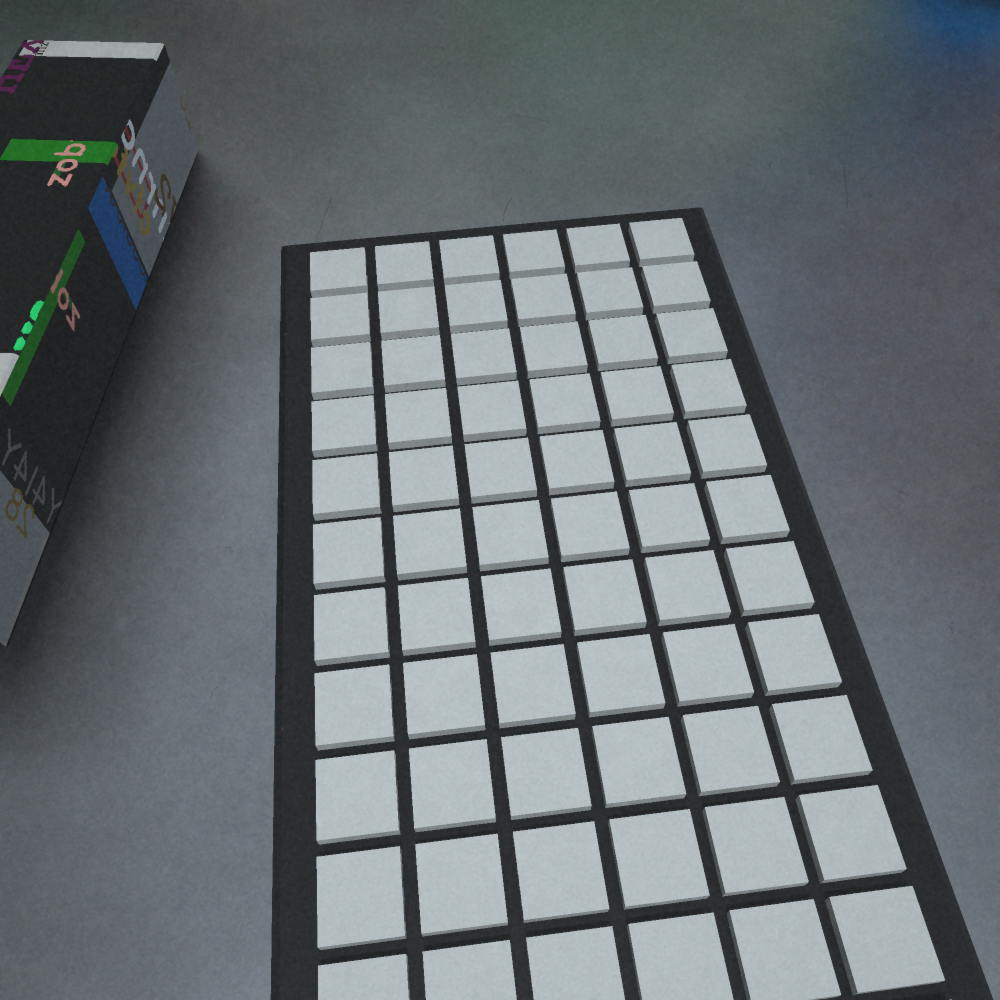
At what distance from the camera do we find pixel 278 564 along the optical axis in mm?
221

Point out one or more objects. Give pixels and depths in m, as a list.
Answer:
- keyboard (570,646): 0.206 m

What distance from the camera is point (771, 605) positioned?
20.8 cm

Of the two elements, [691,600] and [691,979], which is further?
[691,600]

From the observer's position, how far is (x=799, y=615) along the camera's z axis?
0.688 feet

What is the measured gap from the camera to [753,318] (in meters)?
0.28

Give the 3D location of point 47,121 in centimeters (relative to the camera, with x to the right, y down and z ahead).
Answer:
(-13.2, -11.1, 27.3)

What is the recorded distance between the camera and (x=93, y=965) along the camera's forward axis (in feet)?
0.61

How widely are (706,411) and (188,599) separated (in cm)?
13.8

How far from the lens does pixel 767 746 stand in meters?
0.19

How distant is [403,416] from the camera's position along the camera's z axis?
0.24 metres

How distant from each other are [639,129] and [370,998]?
0.28m

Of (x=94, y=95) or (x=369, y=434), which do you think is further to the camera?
(x=94, y=95)

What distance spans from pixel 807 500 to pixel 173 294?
7.75 inches

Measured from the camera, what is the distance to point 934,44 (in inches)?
14.11

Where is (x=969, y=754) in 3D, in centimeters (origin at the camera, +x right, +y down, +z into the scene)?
(10.3, 5.6, 20.6)

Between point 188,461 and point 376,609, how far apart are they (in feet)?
0.26

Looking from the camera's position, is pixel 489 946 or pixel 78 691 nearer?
pixel 489 946
